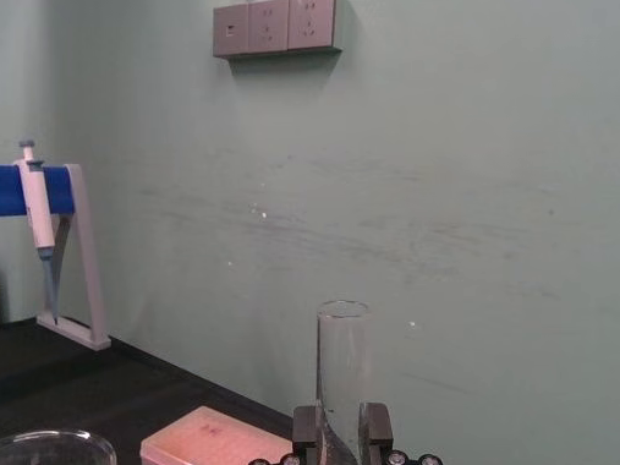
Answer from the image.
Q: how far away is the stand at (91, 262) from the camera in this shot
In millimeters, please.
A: about 732 mm
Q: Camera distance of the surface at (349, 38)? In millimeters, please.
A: about 804 mm
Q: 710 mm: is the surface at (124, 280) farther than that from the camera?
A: yes
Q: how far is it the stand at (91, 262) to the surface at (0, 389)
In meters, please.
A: about 0.212 m
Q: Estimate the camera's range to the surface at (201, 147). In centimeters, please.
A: about 101.4 cm
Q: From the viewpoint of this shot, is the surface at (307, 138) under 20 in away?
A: no
